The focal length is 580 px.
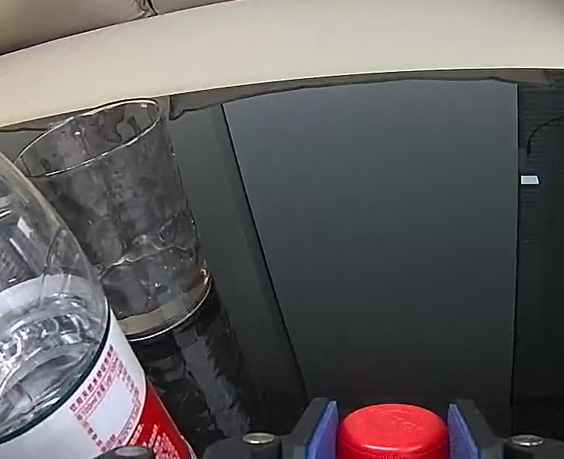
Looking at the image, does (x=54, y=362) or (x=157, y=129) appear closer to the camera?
(x=54, y=362)

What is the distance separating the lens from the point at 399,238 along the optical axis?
1.039 feet

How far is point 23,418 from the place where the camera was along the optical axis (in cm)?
11.9

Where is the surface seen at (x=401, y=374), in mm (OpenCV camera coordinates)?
(50, 61, 235)

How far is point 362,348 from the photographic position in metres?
0.254

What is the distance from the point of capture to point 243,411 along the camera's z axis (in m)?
0.239

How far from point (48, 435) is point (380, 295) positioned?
0.190 metres

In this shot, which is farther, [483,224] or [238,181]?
[238,181]

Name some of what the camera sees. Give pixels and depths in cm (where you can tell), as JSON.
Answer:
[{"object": "beige sofa", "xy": [321, 19], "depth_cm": 93.9}, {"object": "red cap", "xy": [393, 445], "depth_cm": 11.5}, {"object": "black glass table", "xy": [399, 253]}]

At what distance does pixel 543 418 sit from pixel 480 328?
0.188 feet

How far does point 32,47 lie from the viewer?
1.415 meters

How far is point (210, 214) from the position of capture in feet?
1.266

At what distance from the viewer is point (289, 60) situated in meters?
0.774

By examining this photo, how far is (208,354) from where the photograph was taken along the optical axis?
272mm

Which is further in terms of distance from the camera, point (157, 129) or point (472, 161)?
point (472, 161)

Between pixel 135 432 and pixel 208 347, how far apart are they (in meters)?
0.131

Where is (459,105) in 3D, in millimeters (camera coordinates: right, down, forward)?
(145, -106, 461)

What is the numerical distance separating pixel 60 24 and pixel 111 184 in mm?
1356
